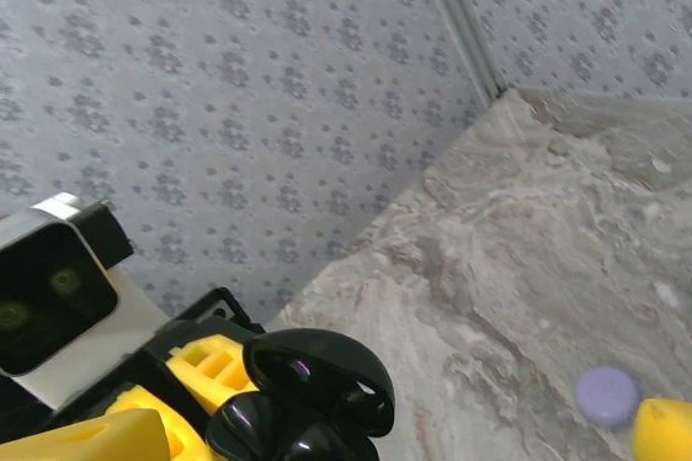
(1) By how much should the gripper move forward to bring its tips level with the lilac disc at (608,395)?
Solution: Approximately 226 millimeters
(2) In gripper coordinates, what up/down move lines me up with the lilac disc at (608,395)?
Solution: Down: 208 millimeters
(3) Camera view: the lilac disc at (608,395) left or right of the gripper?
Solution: Right
